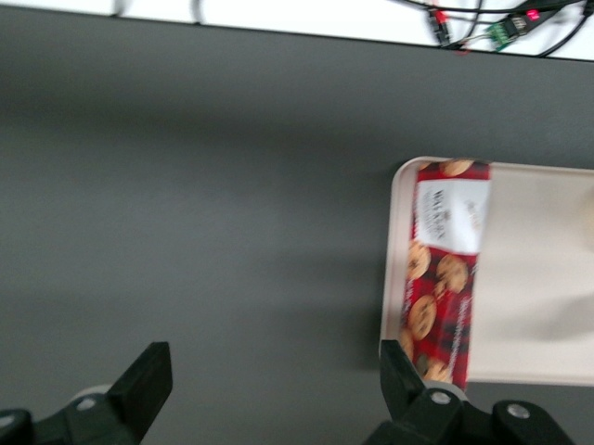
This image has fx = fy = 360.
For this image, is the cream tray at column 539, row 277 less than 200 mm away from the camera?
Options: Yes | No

No

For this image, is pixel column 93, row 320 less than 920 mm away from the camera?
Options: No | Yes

Yes

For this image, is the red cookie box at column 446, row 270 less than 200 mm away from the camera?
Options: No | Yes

No

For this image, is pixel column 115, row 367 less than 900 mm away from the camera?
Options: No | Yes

Yes

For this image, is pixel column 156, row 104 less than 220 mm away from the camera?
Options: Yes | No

No

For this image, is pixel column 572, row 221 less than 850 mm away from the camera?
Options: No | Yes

Yes

